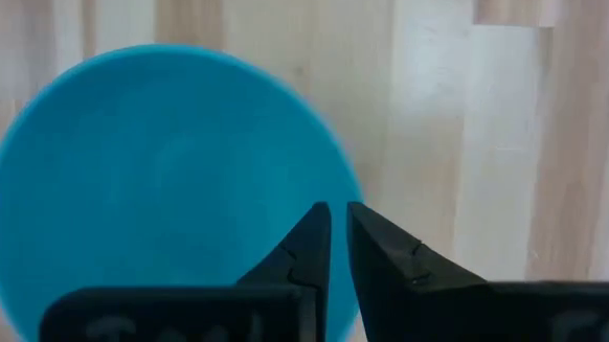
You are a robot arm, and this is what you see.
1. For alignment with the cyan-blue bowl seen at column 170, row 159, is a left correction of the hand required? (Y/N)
Y
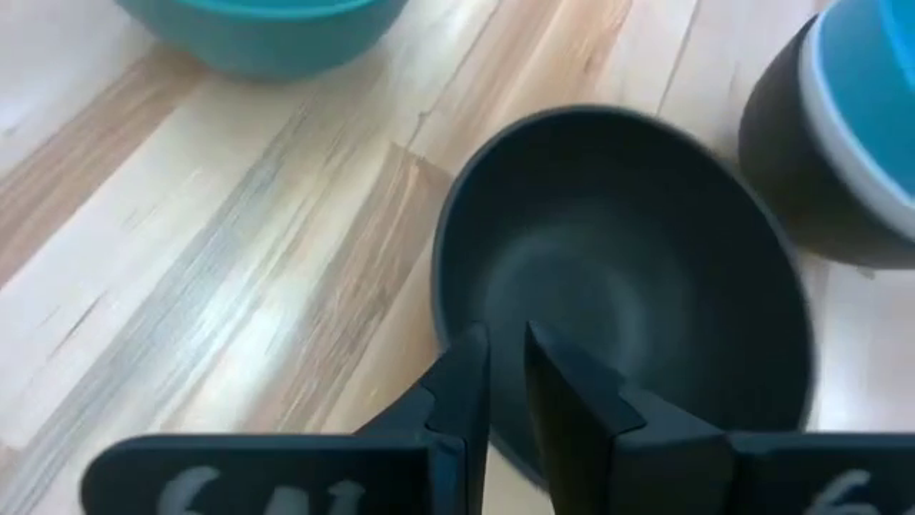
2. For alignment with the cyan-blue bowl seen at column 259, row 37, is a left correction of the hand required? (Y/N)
Y
